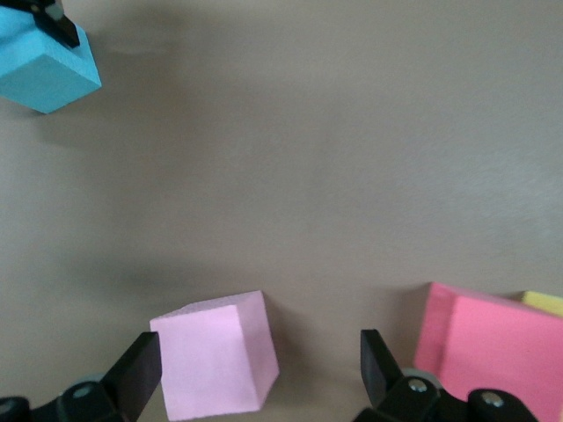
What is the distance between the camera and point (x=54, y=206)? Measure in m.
0.303 metres
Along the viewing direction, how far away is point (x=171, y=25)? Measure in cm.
29.3 centimetres
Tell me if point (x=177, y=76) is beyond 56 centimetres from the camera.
nope
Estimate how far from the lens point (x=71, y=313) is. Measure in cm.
29.2 centimetres
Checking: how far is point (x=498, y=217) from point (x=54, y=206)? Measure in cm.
36.2 centimetres
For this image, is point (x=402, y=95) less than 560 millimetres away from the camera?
yep
